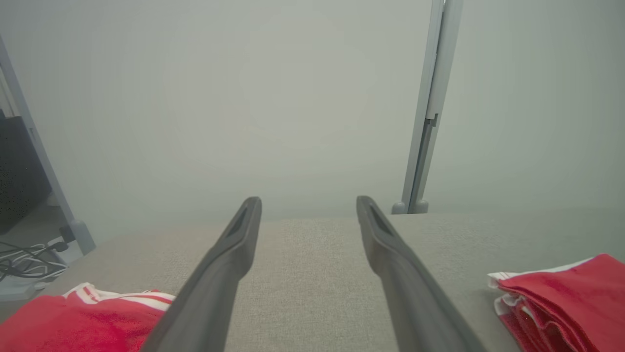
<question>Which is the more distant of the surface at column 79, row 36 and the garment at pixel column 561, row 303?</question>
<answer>The surface at column 79, row 36.</answer>
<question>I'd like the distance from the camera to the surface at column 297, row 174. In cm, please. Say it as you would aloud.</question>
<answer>Sixty-six centimetres.</answer>
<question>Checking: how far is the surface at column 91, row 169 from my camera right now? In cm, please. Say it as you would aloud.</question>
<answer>Sixty centimetres.</answer>
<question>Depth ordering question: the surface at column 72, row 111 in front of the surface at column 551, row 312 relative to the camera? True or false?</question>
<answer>False.</answer>
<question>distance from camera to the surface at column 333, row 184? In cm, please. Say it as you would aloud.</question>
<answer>Sixty-nine centimetres.</answer>
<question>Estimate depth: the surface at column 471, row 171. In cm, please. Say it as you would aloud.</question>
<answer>Seventy-one centimetres.</answer>
